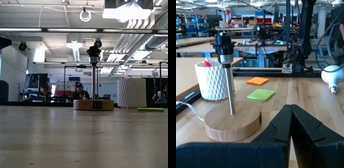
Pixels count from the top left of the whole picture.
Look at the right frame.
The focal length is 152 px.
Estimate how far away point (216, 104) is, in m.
0.50
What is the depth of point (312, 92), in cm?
57.8
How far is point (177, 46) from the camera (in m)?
2.20
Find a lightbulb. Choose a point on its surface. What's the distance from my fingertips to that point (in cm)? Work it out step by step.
Where the fingertips would meet: pixel (292, 111), depth ≈ 11.0 cm
Lightbulb: pixel (332, 76), depth ≈ 55.8 cm
Forward = object depth - fingertip depth = 55.8 - 11.0 = 44.8 cm
Right of the fingertips ≈ 19.1 cm
Down from the fingertips ≈ -5.2 cm
Distance = sqrt(forward^2 + right^2 + down^2) = sqrt(44.8^2 + 19.1^2 + (-5.2)^2) = 49.0 cm
